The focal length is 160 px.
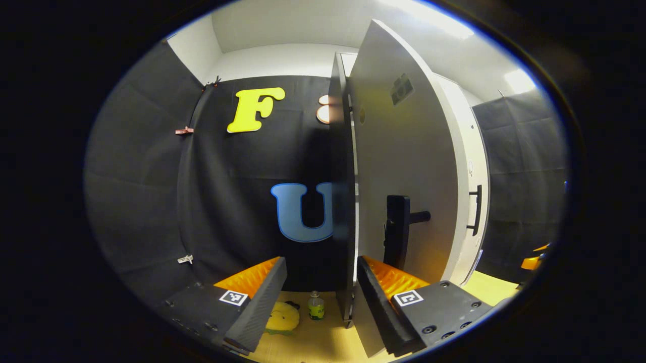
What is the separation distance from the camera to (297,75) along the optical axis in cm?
74.4

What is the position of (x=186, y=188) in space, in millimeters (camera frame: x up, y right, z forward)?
(-22, -644, 569)

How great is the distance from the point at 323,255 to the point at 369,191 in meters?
0.510

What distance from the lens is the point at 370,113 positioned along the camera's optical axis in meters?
0.269

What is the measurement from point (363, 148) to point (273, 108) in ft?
2.006

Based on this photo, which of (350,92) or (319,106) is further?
(319,106)

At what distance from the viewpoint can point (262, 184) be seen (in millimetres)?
672

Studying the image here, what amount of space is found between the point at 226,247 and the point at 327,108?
36.42 inches

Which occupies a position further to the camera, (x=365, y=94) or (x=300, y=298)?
(x=300, y=298)

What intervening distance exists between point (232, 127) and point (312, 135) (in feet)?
1.344

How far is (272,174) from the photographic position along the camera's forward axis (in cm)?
68.1

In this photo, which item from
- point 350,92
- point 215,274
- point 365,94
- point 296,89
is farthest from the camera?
point 296,89

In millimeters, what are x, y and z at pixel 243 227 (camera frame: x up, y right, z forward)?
(-220, -356, 641)

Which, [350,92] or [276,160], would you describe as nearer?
[350,92]

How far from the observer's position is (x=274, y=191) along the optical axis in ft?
2.208

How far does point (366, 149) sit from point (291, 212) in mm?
478

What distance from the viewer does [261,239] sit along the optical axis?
65.0cm

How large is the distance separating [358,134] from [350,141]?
2.8cm

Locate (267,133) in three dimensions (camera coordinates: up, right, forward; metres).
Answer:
(0.268, -0.255, 0.692)

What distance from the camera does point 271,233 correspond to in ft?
2.160

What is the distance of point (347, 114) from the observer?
14.82 inches

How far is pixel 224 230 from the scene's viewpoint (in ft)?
2.032

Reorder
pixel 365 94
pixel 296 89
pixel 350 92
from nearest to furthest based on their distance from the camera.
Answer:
pixel 365 94
pixel 350 92
pixel 296 89
